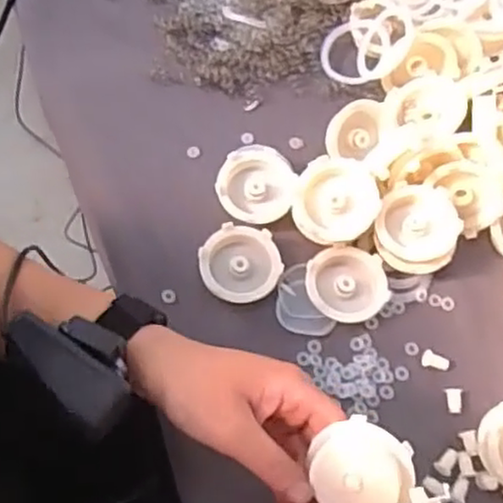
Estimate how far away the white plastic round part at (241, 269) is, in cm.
46.5
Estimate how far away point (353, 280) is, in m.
0.456
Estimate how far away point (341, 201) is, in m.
0.441
